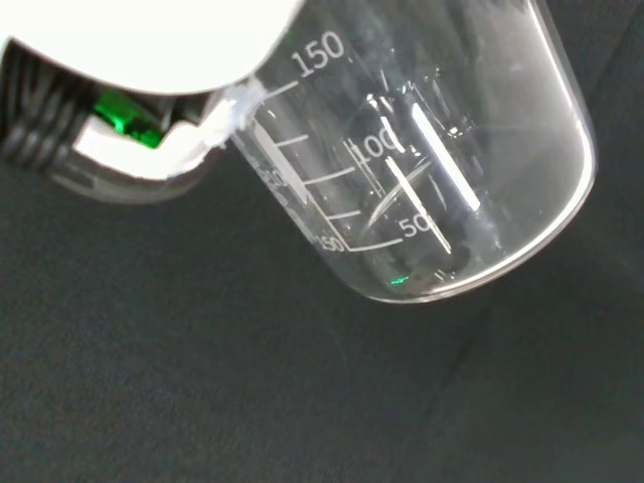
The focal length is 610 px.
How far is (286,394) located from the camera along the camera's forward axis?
0.30 metres

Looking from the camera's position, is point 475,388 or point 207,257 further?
point 475,388

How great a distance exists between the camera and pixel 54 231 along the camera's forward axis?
23.7 cm

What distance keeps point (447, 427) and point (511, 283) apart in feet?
0.30

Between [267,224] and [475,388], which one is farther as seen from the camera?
[475,388]

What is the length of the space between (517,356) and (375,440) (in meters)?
0.10

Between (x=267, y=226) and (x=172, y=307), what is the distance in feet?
0.18

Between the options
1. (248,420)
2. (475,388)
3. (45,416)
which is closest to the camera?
(45,416)

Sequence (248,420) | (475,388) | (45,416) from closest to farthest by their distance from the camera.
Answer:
1. (45,416)
2. (248,420)
3. (475,388)

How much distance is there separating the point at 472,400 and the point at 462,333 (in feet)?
0.14

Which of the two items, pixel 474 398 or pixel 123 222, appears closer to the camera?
pixel 123 222

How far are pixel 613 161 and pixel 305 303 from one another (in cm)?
21.8

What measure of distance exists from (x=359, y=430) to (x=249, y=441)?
0.205 ft

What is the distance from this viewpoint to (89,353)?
25.1cm

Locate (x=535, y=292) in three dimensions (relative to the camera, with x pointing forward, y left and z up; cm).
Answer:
(36.9, -12.6, -3.0)

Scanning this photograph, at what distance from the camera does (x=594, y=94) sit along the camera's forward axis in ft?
1.18

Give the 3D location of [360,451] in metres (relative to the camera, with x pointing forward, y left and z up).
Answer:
(0.326, -0.019, -0.111)

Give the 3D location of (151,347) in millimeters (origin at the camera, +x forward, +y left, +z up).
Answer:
(263, 74, -45)

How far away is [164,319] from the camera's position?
0.865 feet

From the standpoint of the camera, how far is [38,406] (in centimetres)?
24.5

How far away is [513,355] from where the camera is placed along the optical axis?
370 mm

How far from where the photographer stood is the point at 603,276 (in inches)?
15.54

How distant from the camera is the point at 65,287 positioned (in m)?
0.24
